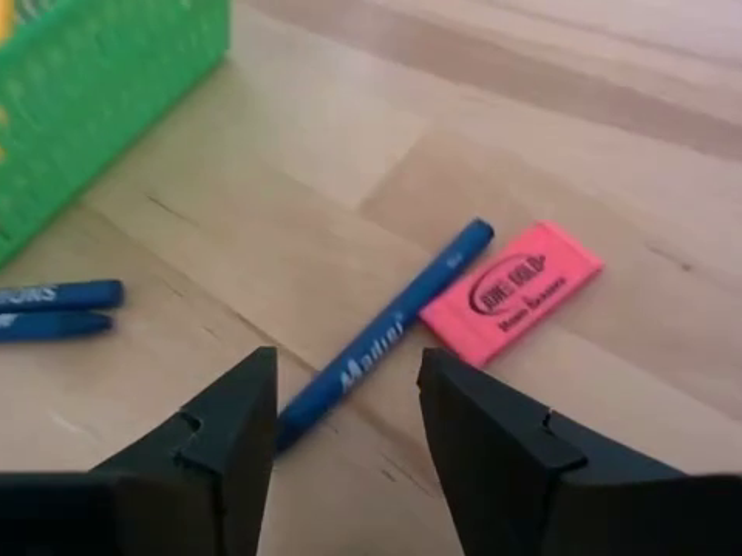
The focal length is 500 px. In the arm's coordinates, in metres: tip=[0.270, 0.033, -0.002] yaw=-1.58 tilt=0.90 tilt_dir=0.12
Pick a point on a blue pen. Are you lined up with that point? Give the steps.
Blue pen: at (381, 335)
Going straight down, the gripper lands at: (364, 393)
Gap right in the picture ≈ 0.005 m
Gap up in the picture ≈ 0.013 m
Picture right, in the arm's axes = (cos(yaw), sin(yaw)) = (cos(-1.58), sin(-1.58)) = (-0.009, -1.000)
Picture up, in the arm's axes = (-sin(yaw), cos(yaw)) = (1.000, -0.009)
Move = gap right × picture right + gap up × picture up = 0.005 × (-0.009, -1.000) + 0.013 × (1.000, -0.009) = (0.013, -0.005) m
Goal = tip + move = (0.270, 0.033) + (0.013, -0.005) = (0.283, 0.028) m
Length of the move = √(0.013² + (-0.005)²) = 0.014 m
Lined up (within 0.02 m)? 0.014 < 0.02, so yes
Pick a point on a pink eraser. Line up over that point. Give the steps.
Pink eraser: at (513, 289)
Going straight down, the gripper lands at: (364, 393)
Gap right in the picture ≈ 0.039 m
Gap up in the picture ≈ 0.023 m
Picture right, in the arm's axes = (cos(yaw), sin(yaw)) = (cos(-1.58), sin(-1.58)) = (-0.009, -1.000)
Picture up, in the arm's axes = (-sin(yaw), cos(yaw)) = (1.000, -0.009)
Move = gap right × picture right + gap up × picture up = 0.039 × (-0.009, -1.000) + 0.023 × (1.000, -0.009) = (0.023, -0.039) m
Goal = tip + move = (0.270, 0.033) + (0.023, -0.039) = (0.293, -0.006) m
Length of the move = √(0.023² + (-0.039)²) = 0.045 m
Lined up already (within 0.02 m)? 0.045 ≥ 0.02, so no
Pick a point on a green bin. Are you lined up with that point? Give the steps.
Green bin: at (19, 107)
Going straight down, the gripper lands at: (364, 393)
Gap right in the picture ≈ -0.087 m
Gap up in the picture ≈ 0.068 m
Picture right, in the arm's axes = (cos(yaw), sin(yaw)) = (cos(-1.58), sin(-1.58)) = (-0.009, -1.000)
Picture up, in the arm's axes = (-sin(yaw), cos(yaw)) = (1.000, -0.009)
Move = gap right × picture right + gap up × picture up = -0.087 × (-0.009, -1.000) + 0.068 × (1.000, -0.009) = (0.069, 0.086) m
Goal = tip + move = (0.270, 0.033) + (0.069, 0.086) = (0.339, 0.119) m
Length of the move = √(0.069² + 0.086²) = 0.110 m
Lined up (within 0.02 m)? 0.110 ≥ 0.02, so no
